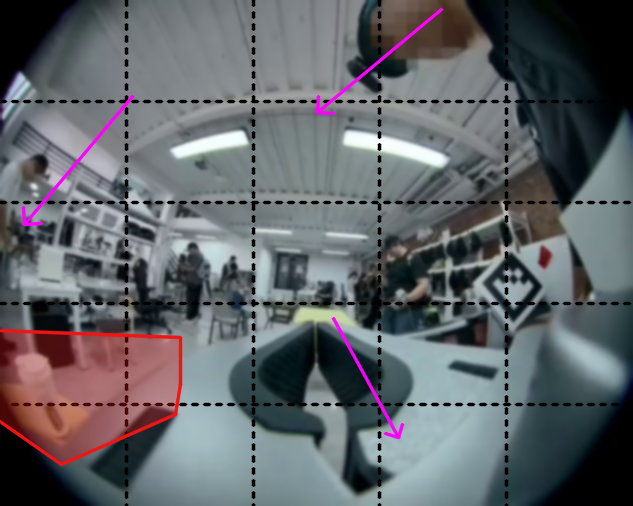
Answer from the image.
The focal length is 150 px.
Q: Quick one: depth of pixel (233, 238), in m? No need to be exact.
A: 4.8
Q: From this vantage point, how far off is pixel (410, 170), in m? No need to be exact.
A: 2.0
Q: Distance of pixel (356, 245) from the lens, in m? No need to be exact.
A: 4.7
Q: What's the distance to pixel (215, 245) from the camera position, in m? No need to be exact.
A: 4.7
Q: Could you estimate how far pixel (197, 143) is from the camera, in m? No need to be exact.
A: 1.2
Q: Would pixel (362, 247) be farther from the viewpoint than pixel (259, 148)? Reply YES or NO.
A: YES
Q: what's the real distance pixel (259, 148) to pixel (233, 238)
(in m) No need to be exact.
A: 3.7
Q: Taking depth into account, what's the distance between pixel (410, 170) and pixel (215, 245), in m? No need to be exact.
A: 5.9
